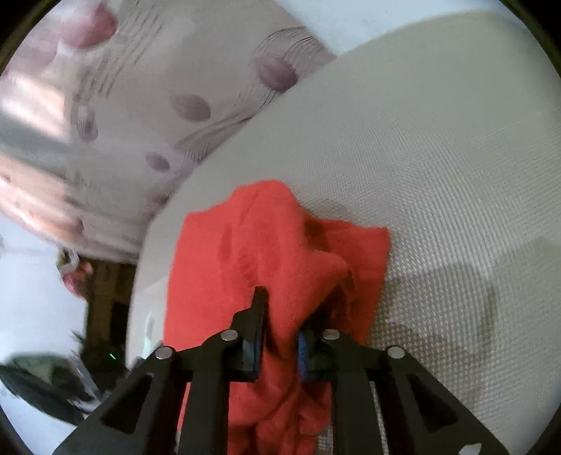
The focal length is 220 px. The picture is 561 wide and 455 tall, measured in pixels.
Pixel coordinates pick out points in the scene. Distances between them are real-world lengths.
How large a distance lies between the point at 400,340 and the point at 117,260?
141.2cm

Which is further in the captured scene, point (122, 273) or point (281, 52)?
point (122, 273)

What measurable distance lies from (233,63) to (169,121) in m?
0.168

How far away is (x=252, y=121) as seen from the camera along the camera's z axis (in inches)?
13.08

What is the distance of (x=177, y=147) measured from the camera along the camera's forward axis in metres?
0.405

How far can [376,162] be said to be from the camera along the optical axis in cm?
14.3

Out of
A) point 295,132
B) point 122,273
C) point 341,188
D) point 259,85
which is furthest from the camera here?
point 122,273

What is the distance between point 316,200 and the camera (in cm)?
17.5

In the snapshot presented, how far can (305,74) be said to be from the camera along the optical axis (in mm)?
273

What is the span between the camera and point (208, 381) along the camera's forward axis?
0.172 feet

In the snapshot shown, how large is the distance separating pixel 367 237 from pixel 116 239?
1047mm

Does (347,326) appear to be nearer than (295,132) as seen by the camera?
Yes

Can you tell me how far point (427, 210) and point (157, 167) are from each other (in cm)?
59.1

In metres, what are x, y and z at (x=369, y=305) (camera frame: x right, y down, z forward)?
(0.048, 0.038, 0.106)

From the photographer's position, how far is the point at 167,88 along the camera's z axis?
0.264 meters

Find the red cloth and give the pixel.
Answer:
[267, 238]

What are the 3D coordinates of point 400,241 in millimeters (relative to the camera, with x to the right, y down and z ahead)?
(72, 3, 115)

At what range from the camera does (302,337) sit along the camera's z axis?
0.078 metres
